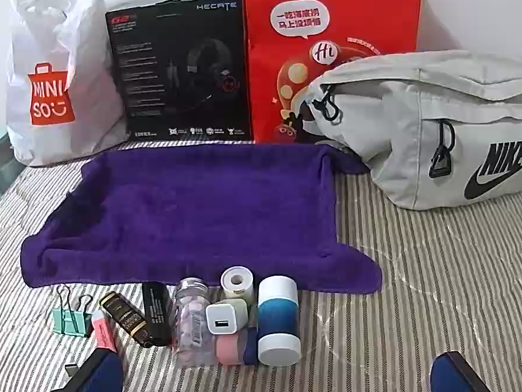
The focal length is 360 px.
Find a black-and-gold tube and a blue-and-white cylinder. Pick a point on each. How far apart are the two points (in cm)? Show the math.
Black-and-gold tube: pixel (126, 310), depth: about 33.4 cm
Blue-and-white cylinder: pixel (278, 318), depth: about 30.0 cm
Offset across the image: about 15.0 cm
Depth offset = 33.4 - 30.0 = 3.4 cm
Total distance = sqrt(offset across the image^2 + depth offset^2) = sqrt(15.0^2 + 3.4^2) = 15.4 cm
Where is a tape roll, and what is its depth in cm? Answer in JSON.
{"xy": [236, 281], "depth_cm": 33.9}
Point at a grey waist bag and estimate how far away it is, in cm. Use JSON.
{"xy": [440, 123], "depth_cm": 34.9}
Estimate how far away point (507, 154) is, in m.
0.38
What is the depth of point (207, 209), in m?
0.44
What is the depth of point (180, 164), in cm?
48.8
